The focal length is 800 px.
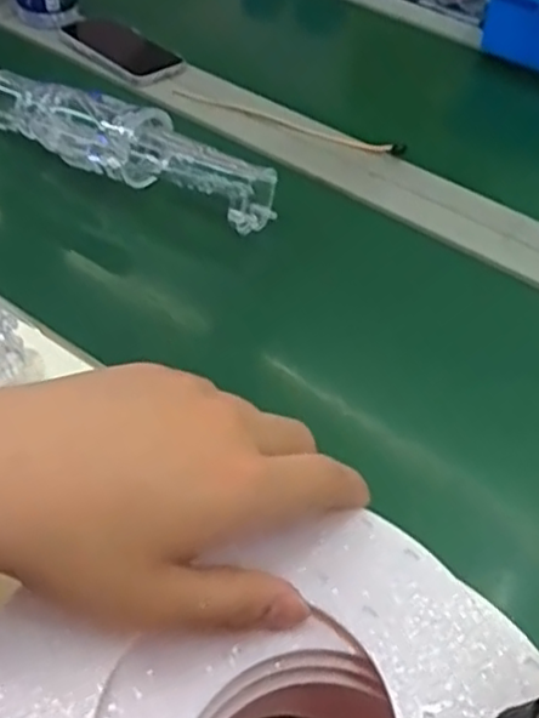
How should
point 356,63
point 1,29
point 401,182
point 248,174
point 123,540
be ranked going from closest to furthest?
point 123,540, point 248,174, point 401,182, point 1,29, point 356,63

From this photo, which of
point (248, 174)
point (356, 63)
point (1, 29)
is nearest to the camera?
point (248, 174)

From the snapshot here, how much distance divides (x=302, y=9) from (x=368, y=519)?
3.539ft

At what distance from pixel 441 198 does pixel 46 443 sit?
567 millimetres

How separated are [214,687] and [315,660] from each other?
0.129 ft

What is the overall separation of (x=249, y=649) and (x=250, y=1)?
3.751 feet

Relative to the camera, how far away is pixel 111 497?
26.1 cm

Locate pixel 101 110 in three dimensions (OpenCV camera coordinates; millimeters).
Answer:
(-145, -214, 677)

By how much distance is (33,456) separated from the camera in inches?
10.24

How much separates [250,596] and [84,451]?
8.3 cm

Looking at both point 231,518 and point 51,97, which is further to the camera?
point 51,97

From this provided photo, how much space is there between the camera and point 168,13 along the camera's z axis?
1.458 m

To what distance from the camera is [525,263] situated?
0.696 metres

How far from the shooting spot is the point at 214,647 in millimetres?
306

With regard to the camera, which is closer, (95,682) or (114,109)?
(95,682)

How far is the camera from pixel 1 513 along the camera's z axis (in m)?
0.255

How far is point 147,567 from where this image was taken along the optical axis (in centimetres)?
26.9

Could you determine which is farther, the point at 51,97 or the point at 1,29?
the point at 1,29

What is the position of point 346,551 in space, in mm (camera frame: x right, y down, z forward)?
(31, 77, 326)

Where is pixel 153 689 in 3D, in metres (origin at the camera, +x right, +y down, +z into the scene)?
(-0.041, 0.116, 0.294)

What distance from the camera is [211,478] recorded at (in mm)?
275

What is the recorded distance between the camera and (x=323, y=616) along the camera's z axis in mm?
309

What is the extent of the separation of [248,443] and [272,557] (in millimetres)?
59
